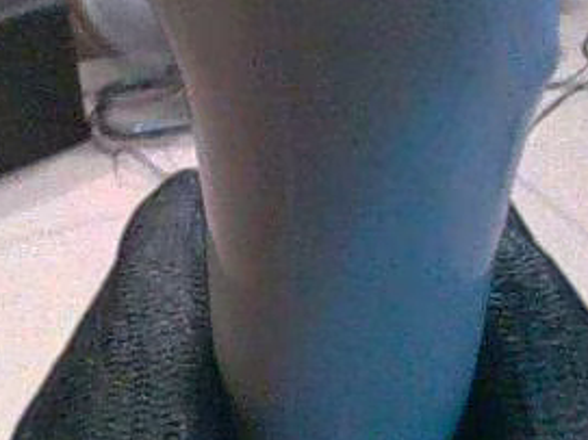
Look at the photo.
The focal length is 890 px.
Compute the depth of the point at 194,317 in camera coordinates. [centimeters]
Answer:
6.8 centimeters.
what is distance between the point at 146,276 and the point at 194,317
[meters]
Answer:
0.006 meters.
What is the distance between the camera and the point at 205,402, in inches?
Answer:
2.5 inches.
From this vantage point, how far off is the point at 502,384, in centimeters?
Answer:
6.7 centimeters.
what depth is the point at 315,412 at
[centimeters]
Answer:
6.1 centimeters.
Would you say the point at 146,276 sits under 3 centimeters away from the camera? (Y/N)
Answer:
N.
